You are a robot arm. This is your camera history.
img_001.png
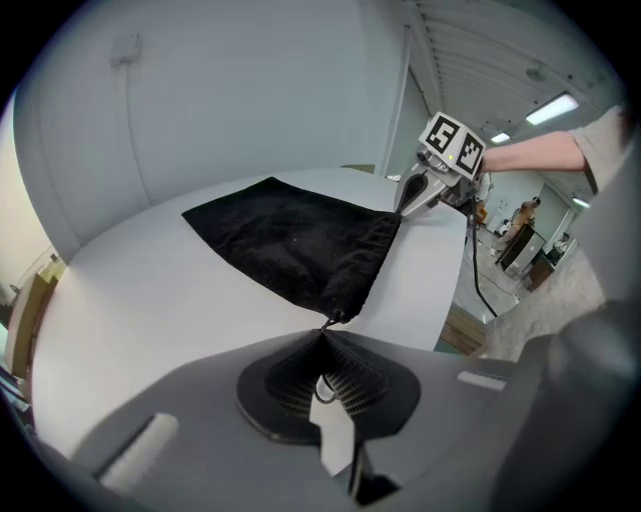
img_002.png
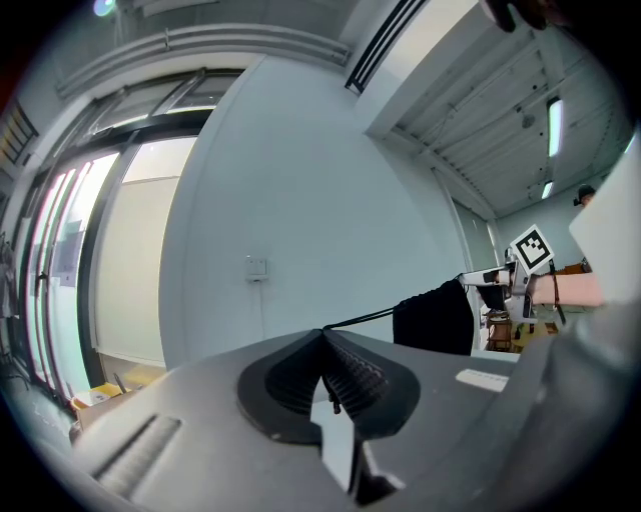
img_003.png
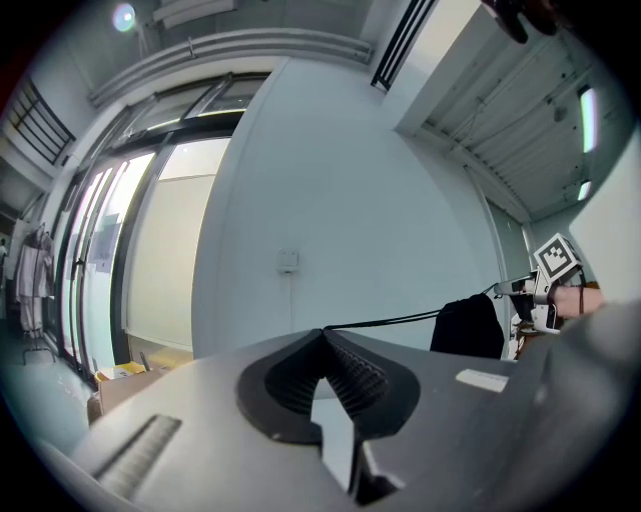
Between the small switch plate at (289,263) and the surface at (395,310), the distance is 51.4 centimeters.
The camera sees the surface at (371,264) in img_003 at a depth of 65.3 centimeters.
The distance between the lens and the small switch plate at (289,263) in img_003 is 56.1 centimeters.
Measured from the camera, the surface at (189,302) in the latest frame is 71.6 centimeters away.
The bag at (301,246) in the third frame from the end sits 19.2 centimeters from the camera.
